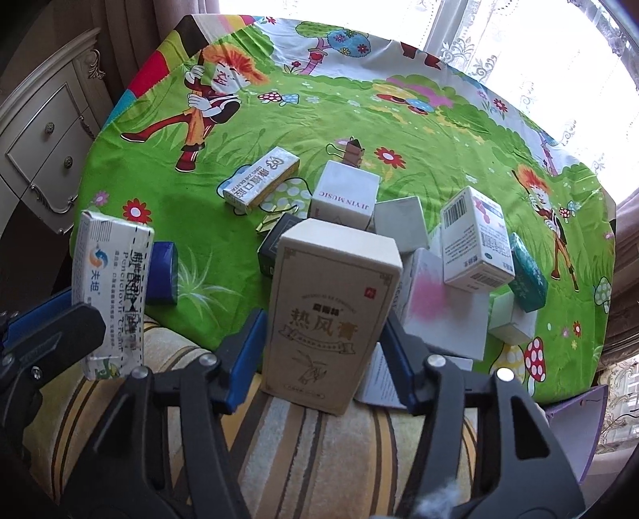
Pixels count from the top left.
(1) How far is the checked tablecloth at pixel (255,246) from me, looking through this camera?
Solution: I can't see the checked tablecloth here.
(2) Camera-to-surface at (223,283) range?
Solution: about 7.2 in
(3) Please tell me the depth of the bright green cartoon-print tablecloth at pixel (280,132) as seen from the camera.
Solution: about 10.7 in
